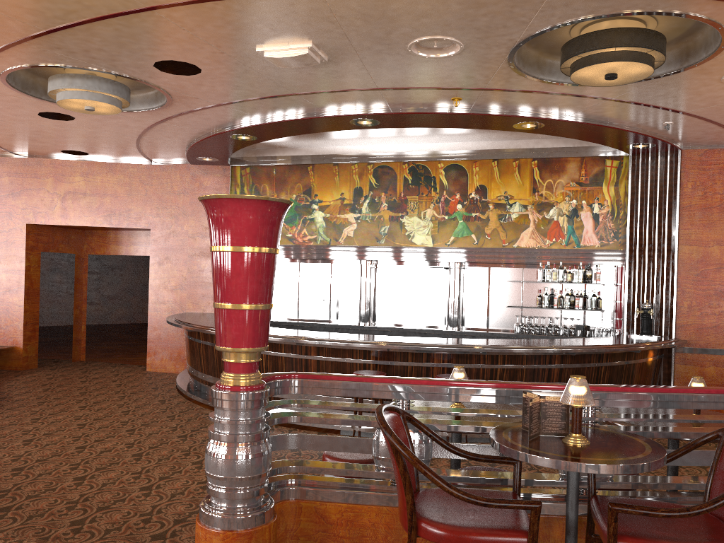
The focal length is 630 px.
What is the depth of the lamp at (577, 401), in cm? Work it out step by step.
Endpoints: (577, 375), (577, 447)
Actual span ≈ 27.1 cm
Span in pixels = 447 - 375 = 72 px
Distance from the camera = focal length · actual span / span in pixels = 630 · 27.1 / 72 = 237.1 cm
